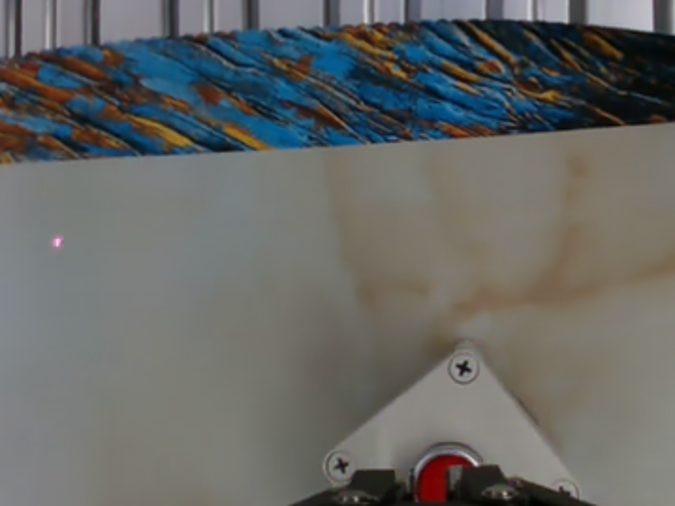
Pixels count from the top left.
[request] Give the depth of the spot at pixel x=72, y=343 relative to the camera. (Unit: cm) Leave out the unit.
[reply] 43.7
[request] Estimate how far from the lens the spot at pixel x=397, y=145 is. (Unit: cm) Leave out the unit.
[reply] 41.7
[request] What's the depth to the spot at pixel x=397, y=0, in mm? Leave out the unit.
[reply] 421
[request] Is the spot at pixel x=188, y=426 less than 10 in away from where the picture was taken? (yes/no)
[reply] no
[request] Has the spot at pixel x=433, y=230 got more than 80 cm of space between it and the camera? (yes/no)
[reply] no
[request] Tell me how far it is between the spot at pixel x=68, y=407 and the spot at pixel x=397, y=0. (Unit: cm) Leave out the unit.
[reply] 25.7
